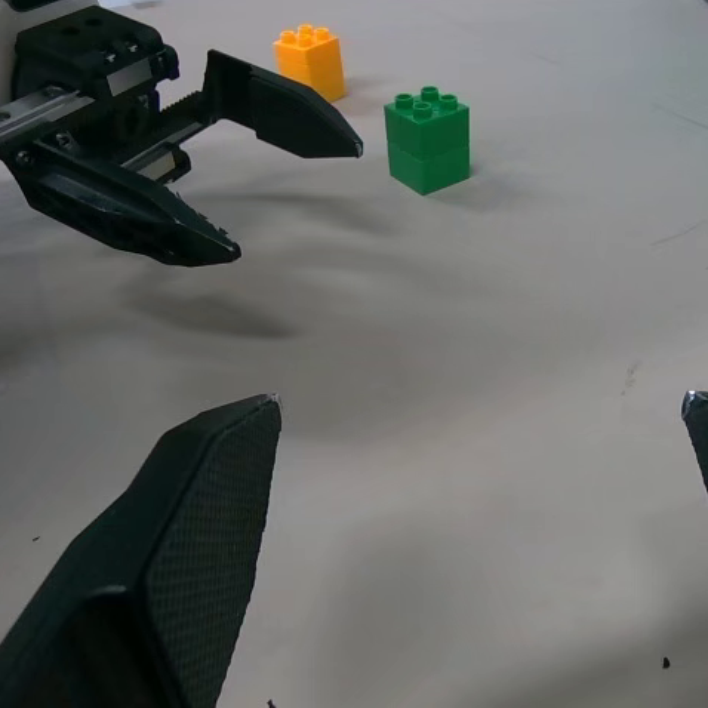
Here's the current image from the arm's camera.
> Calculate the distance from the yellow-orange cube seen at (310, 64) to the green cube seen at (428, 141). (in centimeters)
13.2cm
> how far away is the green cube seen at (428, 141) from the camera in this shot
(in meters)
0.274m
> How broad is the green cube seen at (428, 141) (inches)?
1.6in
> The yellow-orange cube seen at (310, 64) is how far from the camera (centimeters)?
35.4cm
